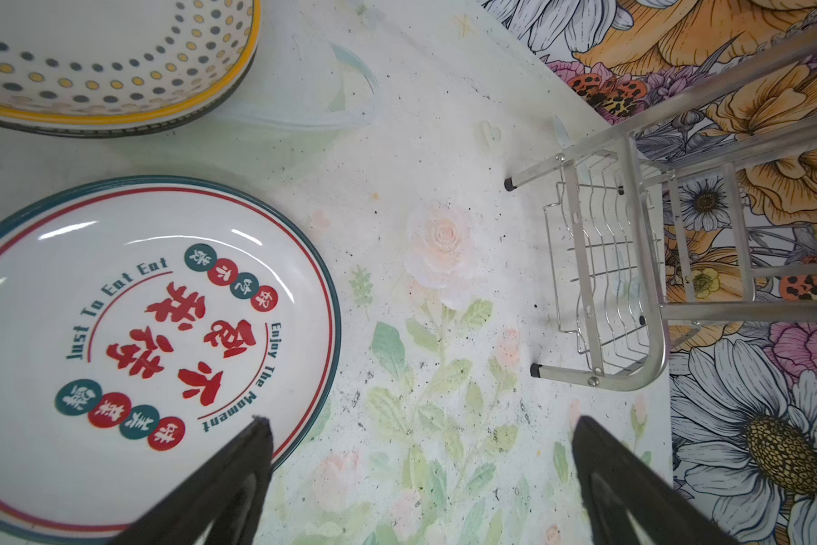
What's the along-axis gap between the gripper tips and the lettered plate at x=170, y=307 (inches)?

4.2 in

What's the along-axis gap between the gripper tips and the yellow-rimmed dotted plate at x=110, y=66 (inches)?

6.0 in

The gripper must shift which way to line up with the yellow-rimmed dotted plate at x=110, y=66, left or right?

left

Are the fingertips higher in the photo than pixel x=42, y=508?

yes

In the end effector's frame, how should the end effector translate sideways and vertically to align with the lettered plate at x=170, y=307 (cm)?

left 16.4 cm, down 2.7 cm

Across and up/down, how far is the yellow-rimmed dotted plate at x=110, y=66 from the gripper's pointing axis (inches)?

left 7.3 in, up 4.1 in

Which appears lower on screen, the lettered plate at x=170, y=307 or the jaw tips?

the jaw tips

